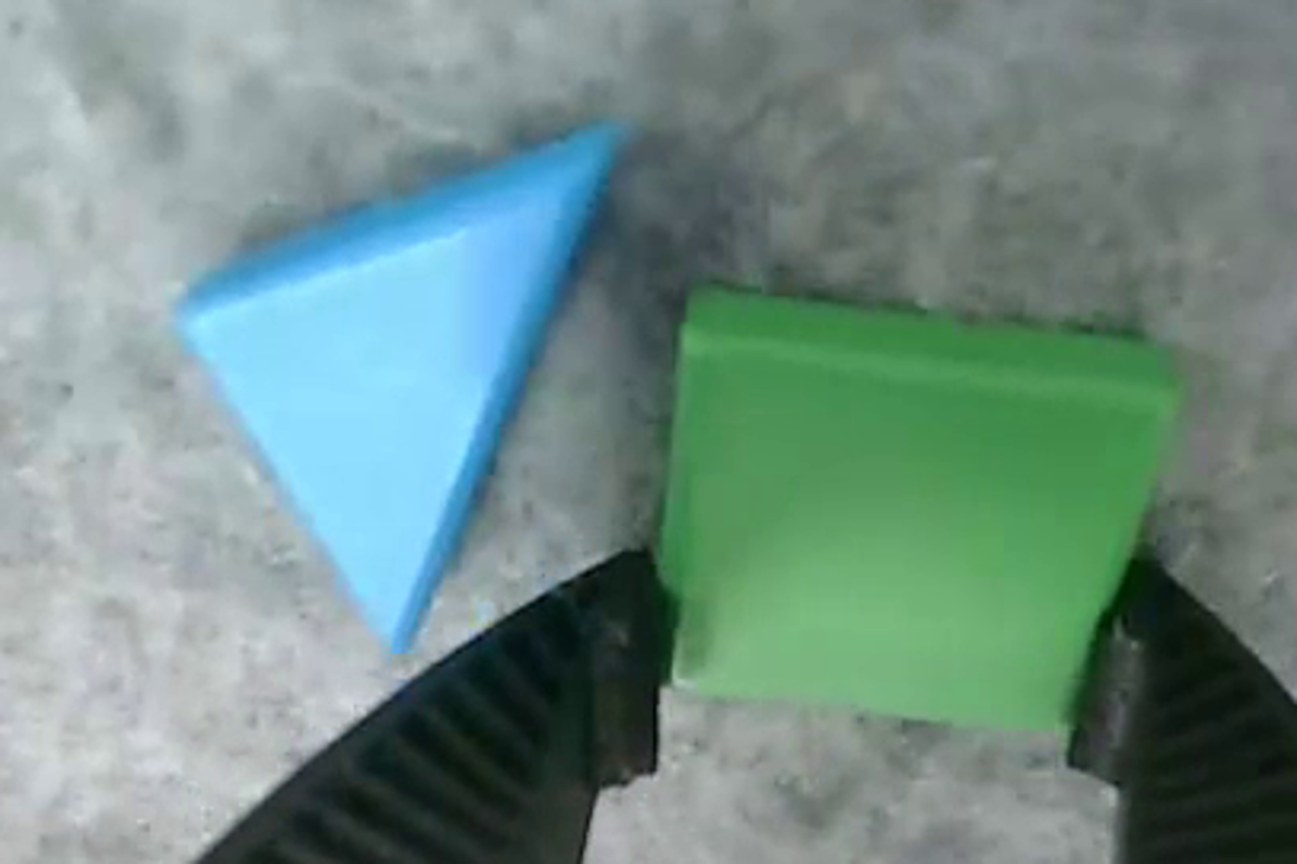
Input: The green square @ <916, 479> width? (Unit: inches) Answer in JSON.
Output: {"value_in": 1.4}
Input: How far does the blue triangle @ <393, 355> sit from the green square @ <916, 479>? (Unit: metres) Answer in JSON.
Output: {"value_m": 0.038}
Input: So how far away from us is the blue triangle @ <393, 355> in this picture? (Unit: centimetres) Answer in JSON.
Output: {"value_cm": 10.2}
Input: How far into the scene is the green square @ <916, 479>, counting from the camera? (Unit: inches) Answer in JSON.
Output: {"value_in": 4.1}
